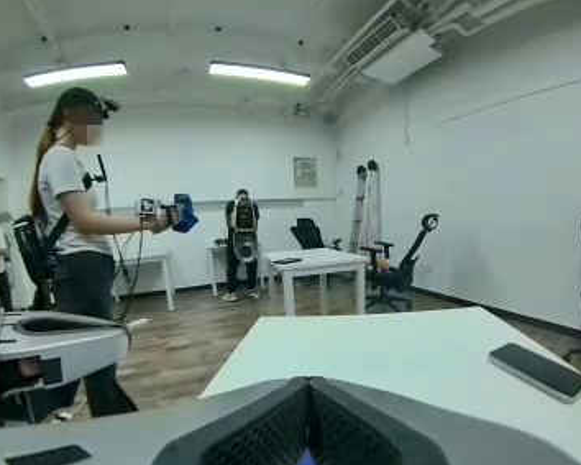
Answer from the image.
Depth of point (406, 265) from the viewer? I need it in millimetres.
Point (406, 265) sits about 2335 millimetres away.

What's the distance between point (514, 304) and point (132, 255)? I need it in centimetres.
508.5 centimetres

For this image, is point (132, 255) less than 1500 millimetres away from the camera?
no

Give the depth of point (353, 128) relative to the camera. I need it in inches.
Roughly 166.7 inches from the viewpoint.

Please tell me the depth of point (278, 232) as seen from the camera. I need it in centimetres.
It's 448.3 centimetres away.

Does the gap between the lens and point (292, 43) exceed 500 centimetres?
no

